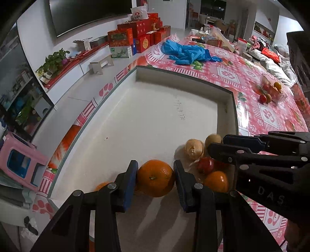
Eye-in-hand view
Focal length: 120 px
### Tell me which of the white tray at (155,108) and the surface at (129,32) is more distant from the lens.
The more distant is the surface at (129,32).

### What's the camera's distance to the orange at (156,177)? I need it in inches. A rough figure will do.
4 in or so.

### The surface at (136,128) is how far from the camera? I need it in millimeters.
Roughly 184 mm.

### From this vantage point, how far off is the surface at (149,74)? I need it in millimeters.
Depth: 231 mm.

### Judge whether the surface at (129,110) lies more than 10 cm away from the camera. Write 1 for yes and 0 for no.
1

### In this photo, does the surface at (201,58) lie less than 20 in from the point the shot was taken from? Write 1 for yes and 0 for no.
1

